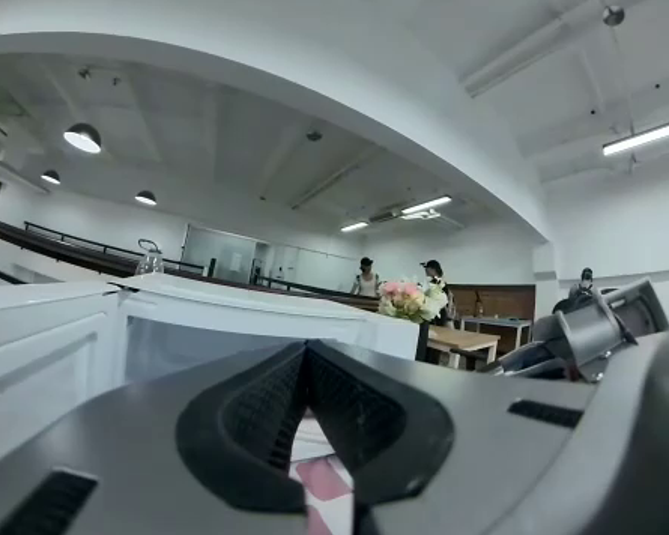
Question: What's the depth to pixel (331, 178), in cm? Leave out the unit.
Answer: 401.5

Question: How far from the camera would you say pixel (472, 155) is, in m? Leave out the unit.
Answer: 1.923

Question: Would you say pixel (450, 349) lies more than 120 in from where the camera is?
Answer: no

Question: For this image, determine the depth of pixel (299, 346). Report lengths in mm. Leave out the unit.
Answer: 108

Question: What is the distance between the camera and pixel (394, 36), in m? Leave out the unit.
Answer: 1.465

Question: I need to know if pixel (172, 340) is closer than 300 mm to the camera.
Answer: no

